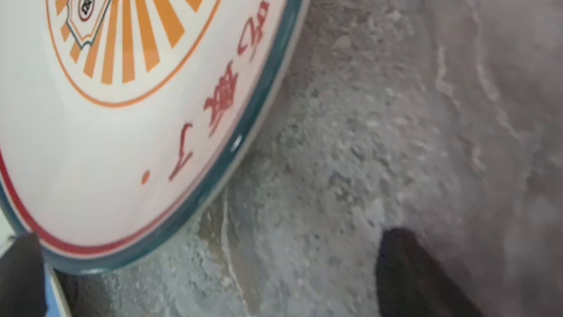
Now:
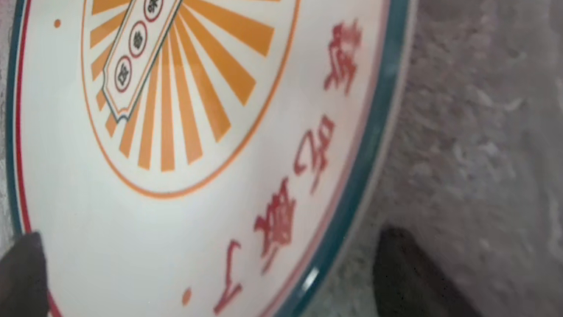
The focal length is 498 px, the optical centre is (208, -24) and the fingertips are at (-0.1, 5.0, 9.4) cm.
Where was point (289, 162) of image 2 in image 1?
[234, 48]
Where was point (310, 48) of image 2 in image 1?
out of view
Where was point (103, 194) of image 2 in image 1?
[69, 114]
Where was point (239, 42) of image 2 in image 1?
out of view
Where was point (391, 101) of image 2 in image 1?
out of view
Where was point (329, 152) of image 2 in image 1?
[264, 26]
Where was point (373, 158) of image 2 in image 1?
[296, 15]
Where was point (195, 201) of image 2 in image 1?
[154, 101]
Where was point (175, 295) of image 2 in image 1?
[135, 179]
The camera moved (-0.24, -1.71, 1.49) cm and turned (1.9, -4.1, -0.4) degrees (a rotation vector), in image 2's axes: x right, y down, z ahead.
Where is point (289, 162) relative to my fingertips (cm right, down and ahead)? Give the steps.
Match in image 1: (234, 48)
Lens distortion: small
With the camera's turn undone = (234, 48) rotated by (-1.9, 4.1, 0.4) degrees = (270, 66)
Parallax in y = 66 - 162 = -96 px
Pixels from centre = 66 - (-24) = 90 px
Depth = (focal length * move down - pixels from centre * move ahead) / parallax = (498 * (-1.71) - 90 * 1.49) / (-96) = (-851.58 - 134.1) / (-96) = -985.68 / (-96) = 10.3 cm
Right of the camera ~ 1.7 cm
Down from the camera ~ 3.6 cm
Offset = (right, down, depth) - fingertips = (1.7, 3.6, 10.3) - (-0.1, 5.0, 9.4) = (1.8, -1.4, 0.9) cm
Between the fingers? maybe
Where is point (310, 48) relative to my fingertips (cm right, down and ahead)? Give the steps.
Match in image 1: out of view, so can't triangulate
Estimated depth ~ 11.6 cm
Right of the camera = (x - centre x) * depth / focal length = (310 - 208) * 11.6 / 498 = 2.4 cm
Down from the camera = (y - centre y) * depth / focal length = (48 - (-24)) * 11.6 / 498 = 1.7 cm
Offset = (right, down, depth) - fingertips = (2.4, 1.7, 11.6) - (-0.1, 5.0, 9.4) = (2.5, -3.3, 2.2) cm
Between the fingers? no
